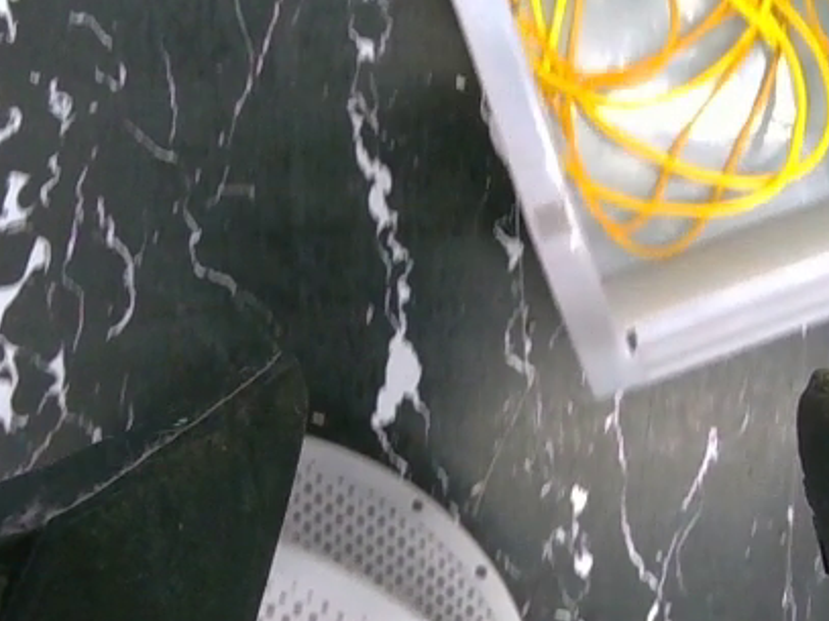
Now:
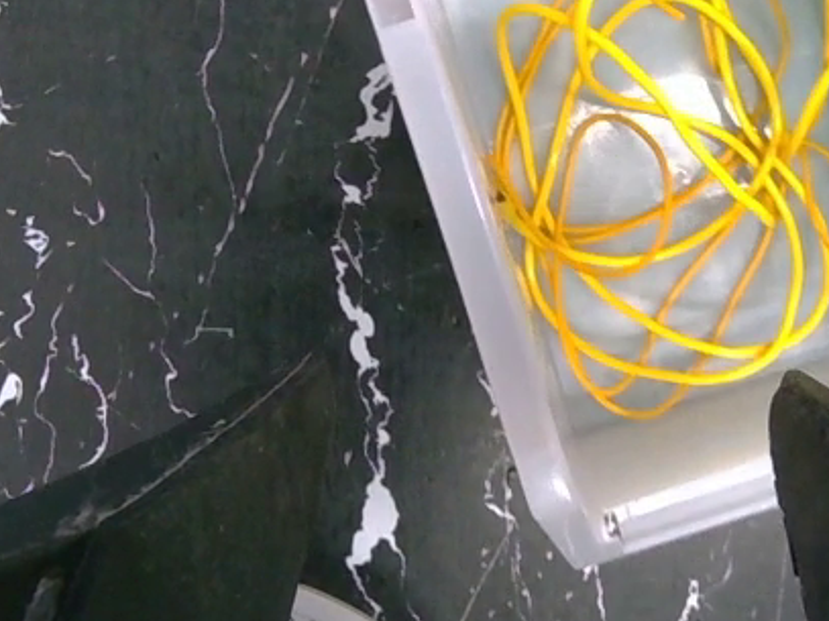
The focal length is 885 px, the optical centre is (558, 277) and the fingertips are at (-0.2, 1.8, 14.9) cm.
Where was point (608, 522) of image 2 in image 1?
[629, 343]
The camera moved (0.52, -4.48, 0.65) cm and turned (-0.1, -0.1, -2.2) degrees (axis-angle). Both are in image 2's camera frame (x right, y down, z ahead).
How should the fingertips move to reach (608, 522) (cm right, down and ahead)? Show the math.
Match in image 1: (629, 343)
Lens distortion: small
Without the rotation = (629, 343) rotated by (0.1, 0.1, 2.2) degrees = (628, 344)
Shift in y = 344 − 522 = -178 px
Pixels from centre = 344 − 277 = 67 px
Depth = (focal length × move down − pixels from centre × move ahead) ÷ shift = (885 × (-4.48) − 67 × 0.65) ÷ (-178) = (-3964.8 − 43.55) ÷ (-178) = -4008.35 ÷ (-178) = 22.5 cm
Right of the camera = (x − centre x) × depth ÷ focal length = (608 − 558) × 22.5 ÷ 885 = 1.3 cm
Down from the camera = (y − centre y) × depth ÷ focal length = (522 − 277) × 22.5 ÷ 885 = 6.2 cm
Offset = (right, down, depth) − fingertips = (1.3, 6.2, 22.5) − (-0.2, 1.8, 14.9) = (1.5, 4.4, 7.6) cm
Would closing now pinch that exact spot? no
